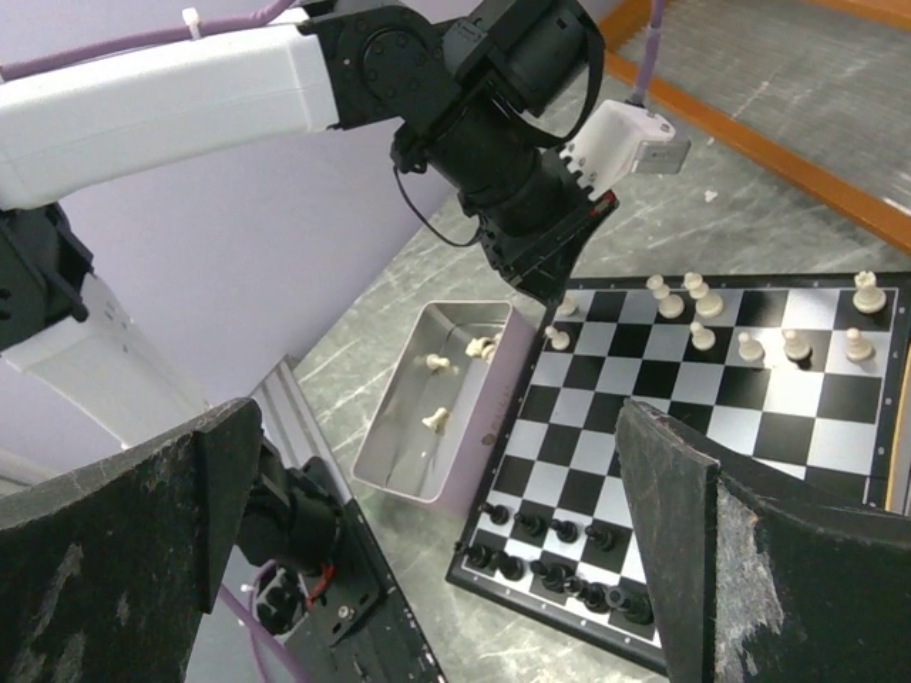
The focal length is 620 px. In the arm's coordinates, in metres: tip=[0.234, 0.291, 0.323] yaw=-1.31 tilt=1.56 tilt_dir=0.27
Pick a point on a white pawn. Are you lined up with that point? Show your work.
White pawn: at (703, 335)
Where the gripper would land if lowered vertically: (760, 658)
Gap right in the picture: about 0.027 m (measured parallel to the ground, though from here the point appears left of the landing spot)
Gap up in the picture: about 0.209 m
Picture right, in the arm's axes = (cos(yaw), sin(yaw)) = (cos(-1.31), sin(-1.31)) = (0.258, -0.966)
Picture up, in the arm's axes = (-sin(yaw), cos(yaw)) = (0.966, 0.258)
Move = gap right * picture right + gap up * picture up = 0.027 * (0.258, -0.966) + 0.209 * (0.966, 0.258) = (0.209, 0.028) m
Goal = tip + move = (0.234, 0.291) + (0.209, 0.028) = (0.443, 0.319) m
Length of the move = sqrt(0.209^2 + 0.028^2) = 0.211 m
Lined up (within 0.02 m)? 0.211 >= 0.02, so no
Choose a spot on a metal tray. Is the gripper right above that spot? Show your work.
Metal tray: at (422, 466)
Where the gripper would land if lowered vertically: (760, 658)
Gap right in the picture: about -0.250 m
Gap up in the picture: about 0.195 m
Picture right, in the arm's axes = (cos(yaw), sin(yaw)) = (cos(-1.31), sin(-1.31)) = (0.258, -0.966)
Picture up, in the arm's axes = (-sin(yaw), cos(yaw)) = (0.966, 0.258)
Move = gap right * picture right + gap up * picture up = -0.250 * (0.258, -0.966) + 0.195 * (0.966, 0.258) = (0.124, 0.292) m
Goal = tip + move = (0.234, 0.291) + (0.124, 0.292) = (0.358, 0.583) m
Length of the move = sqrt(0.124^2 + 0.292^2) = 0.317 m
Lined up (within 0.02 m)? 0.317 >= 0.02, so no
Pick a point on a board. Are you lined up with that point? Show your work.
Board: at (803, 416)
Where the gripper would land if lowered vertically: (760, 658)
Gap right in the picture: about 0.068 m
Gap up in the picture: about 0.128 m
Picture right, in the arm's axes = (cos(yaw), sin(yaw)) = (cos(-1.31), sin(-1.31)) = (0.258, -0.966)
Picture up, in the arm's axes = (-sin(yaw), cos(yaw)) = (0.966, 0.258)
Move = gap right * picture right + gap up * picture up = 0.068 * (0.258, -0.966) + 0.128 * (0.966, 0.258) = (0.141, -0.033) m
Goal = tip + move = (0.234, 0.291) + (0.141, -0.033) = (0.375, 0.258) m
Length of the move = sqrt(0.141^2 + (-0.033)^2) = 0.145 m
Lined up (within 0.02 m)? 0.145 >= 0.02, so no
